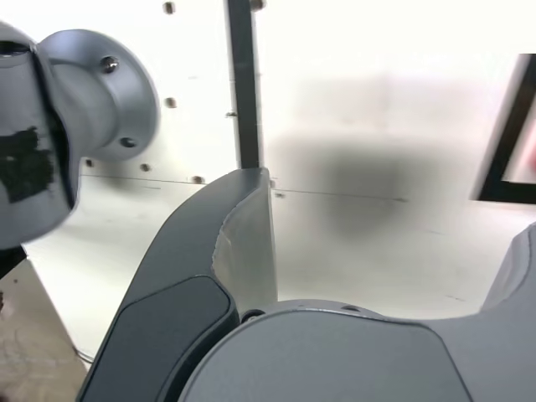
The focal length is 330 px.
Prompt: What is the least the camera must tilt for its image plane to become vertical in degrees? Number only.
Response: 57

